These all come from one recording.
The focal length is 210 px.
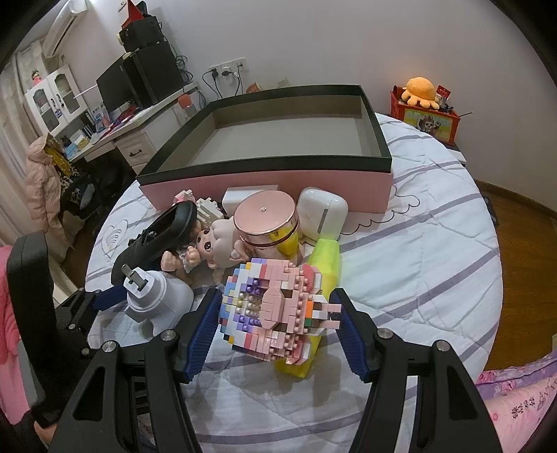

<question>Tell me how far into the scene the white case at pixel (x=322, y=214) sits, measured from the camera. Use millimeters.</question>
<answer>165</answer>
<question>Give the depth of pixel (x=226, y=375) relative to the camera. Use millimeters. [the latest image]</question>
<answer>128</answer>
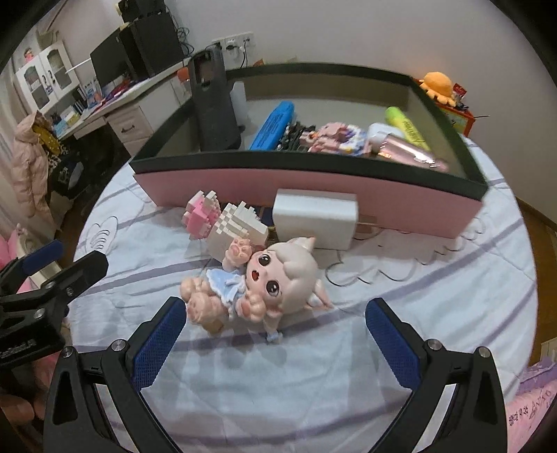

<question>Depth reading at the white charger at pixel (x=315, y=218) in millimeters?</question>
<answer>121</answer>
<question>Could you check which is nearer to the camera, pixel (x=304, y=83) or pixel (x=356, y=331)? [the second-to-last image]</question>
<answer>pixel (x=356, y=331)</answer>
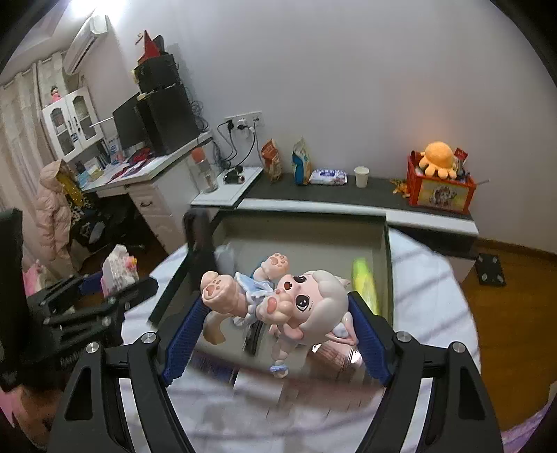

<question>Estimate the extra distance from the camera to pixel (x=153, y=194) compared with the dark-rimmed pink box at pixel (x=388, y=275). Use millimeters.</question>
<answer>731</answer>
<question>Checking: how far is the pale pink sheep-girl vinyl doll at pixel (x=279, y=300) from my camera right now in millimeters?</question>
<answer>95</answer>
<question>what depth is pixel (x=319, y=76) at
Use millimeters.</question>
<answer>789</answer>
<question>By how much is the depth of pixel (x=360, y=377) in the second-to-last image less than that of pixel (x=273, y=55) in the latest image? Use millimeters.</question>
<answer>673</answer>
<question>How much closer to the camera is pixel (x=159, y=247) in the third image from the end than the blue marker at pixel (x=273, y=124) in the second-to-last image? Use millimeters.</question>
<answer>50</answer>
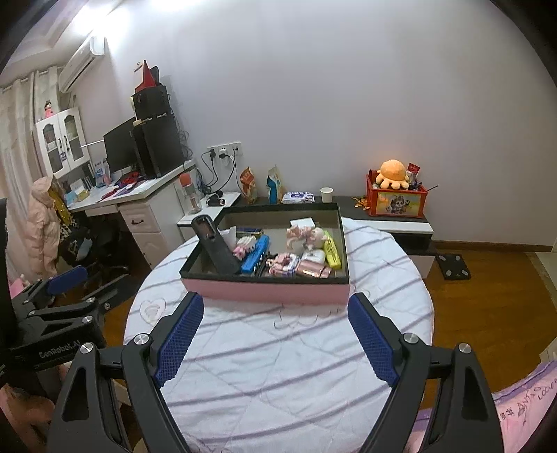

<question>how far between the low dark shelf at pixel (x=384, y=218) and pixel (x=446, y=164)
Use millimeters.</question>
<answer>618</answer>
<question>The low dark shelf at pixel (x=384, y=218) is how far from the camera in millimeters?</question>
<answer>1038</answer>
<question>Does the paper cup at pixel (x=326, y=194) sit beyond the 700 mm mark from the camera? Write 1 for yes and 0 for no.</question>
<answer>1</answer>
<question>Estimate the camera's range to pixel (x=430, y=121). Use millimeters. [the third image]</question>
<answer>709</answer>
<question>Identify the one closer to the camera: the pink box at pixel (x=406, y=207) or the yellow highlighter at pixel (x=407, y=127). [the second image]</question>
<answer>pink box</answer>
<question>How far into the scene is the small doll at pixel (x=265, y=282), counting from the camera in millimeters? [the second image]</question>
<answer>105</answer>
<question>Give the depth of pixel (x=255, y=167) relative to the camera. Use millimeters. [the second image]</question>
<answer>128</answer>
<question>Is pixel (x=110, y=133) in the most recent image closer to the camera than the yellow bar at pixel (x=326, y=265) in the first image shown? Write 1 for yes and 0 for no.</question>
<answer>0</answer>
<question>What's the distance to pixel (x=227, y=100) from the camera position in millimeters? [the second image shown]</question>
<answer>189</answer>
